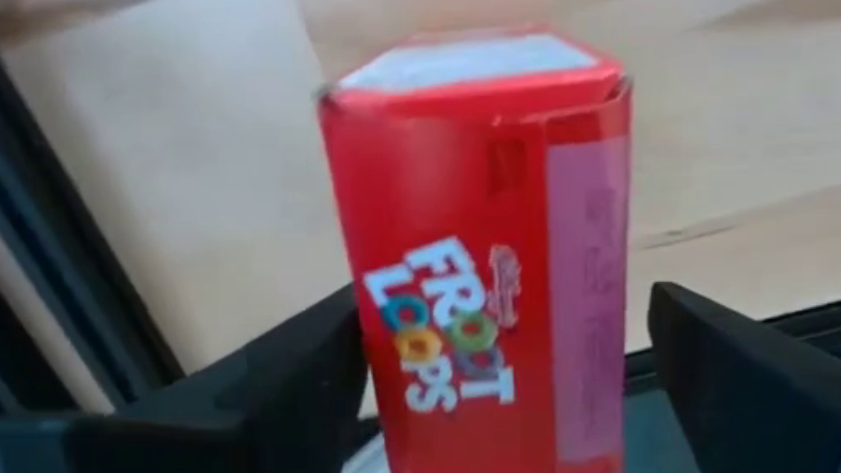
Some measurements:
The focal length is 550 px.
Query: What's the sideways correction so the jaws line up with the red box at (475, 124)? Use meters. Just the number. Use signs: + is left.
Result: 0.009
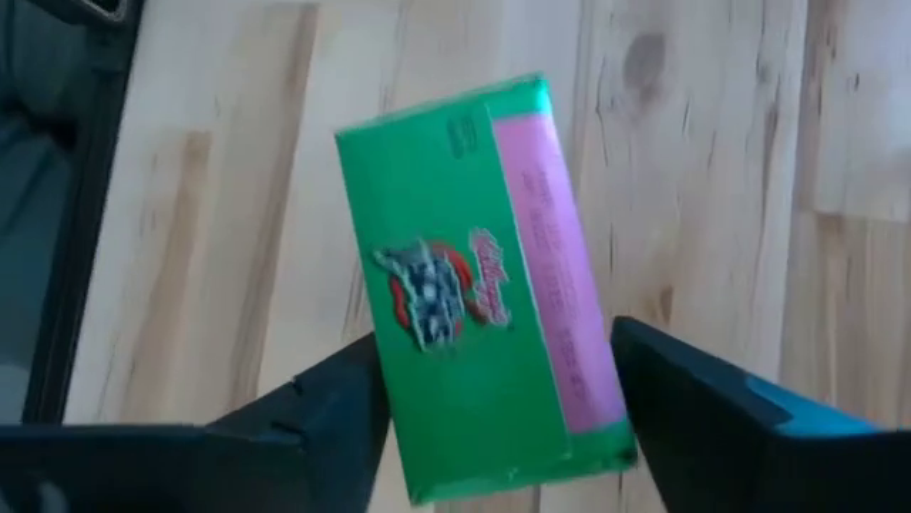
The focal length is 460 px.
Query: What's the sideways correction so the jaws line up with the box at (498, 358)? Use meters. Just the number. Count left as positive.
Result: 0.005
